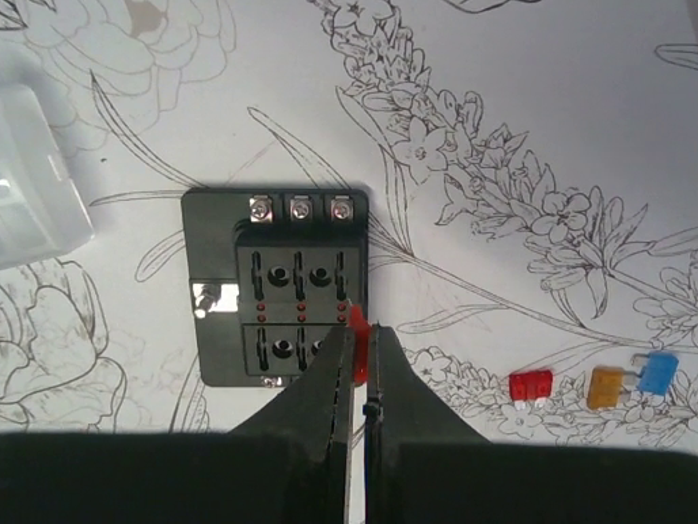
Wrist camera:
Measured from the camera, the point at (x=7, y=338) is 22.9 centimetres away.
The point at (x=500, y=152) lies at roughly 19.9 centimetres from the camera.
Along the camera's viewing axis, the point at (x=87, y=139) is 19.9 centimetres out.
In camera coordinates, the point at (x=504, y=65) has a depth of 18.8 centimetres.
Relative to the camera, the point at (x=576, y=25) sits at a depth of 18.3 centimetres.
